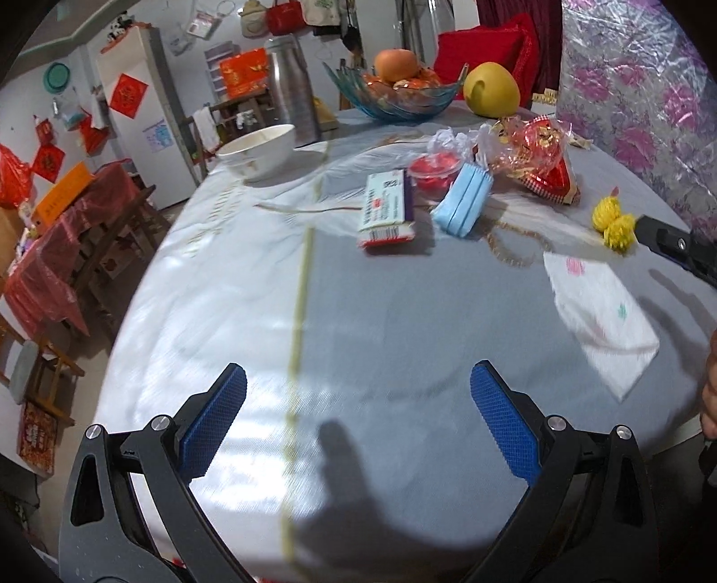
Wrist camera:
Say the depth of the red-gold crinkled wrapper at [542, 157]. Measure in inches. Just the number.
8.6
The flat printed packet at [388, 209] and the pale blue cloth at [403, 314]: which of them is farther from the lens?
flat printed packet
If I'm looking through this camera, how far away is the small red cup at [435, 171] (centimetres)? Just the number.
24.0
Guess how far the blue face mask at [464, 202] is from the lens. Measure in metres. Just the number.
0.207
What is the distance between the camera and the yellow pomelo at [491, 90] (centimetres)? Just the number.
39.9
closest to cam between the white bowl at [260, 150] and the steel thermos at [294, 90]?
white bowl
